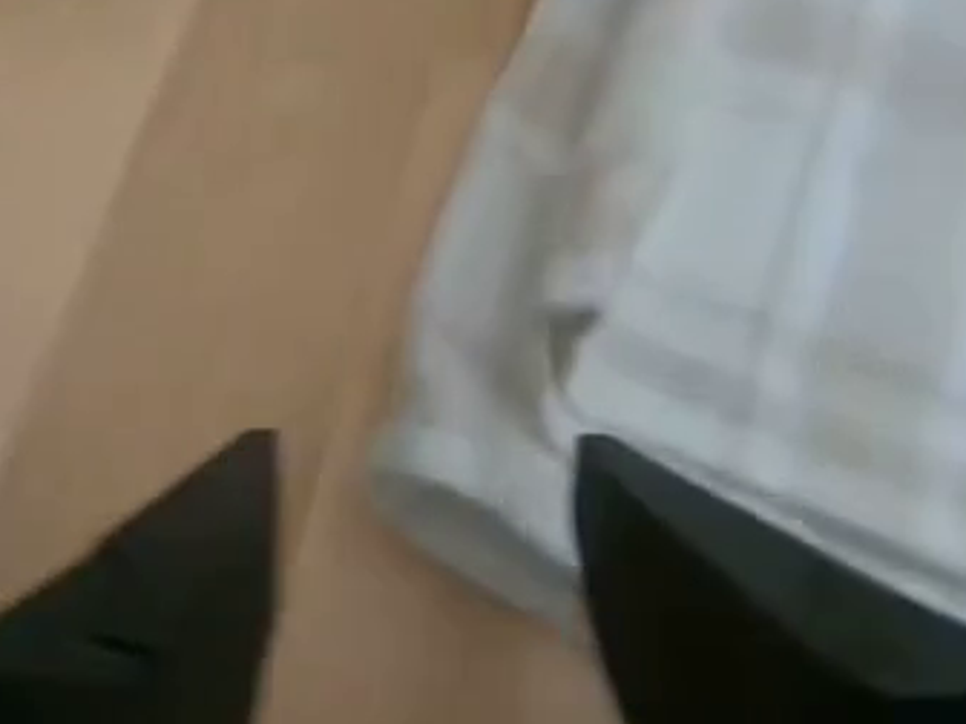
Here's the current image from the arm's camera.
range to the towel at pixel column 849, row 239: 6.1 inches
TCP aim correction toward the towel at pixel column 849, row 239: right: 2.9 inches and up: 0.5 inches
